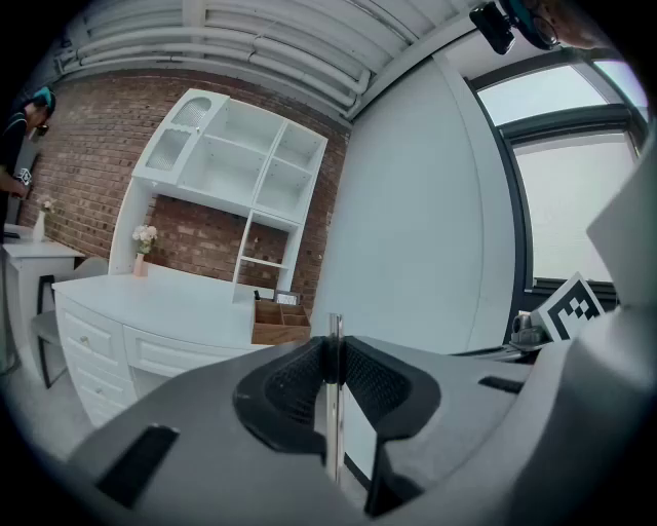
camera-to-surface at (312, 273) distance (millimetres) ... 1223
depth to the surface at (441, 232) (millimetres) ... 563
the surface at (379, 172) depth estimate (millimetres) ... 940
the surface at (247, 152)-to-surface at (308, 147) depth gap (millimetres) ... 278
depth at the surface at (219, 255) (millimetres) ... 898
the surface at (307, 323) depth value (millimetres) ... 536
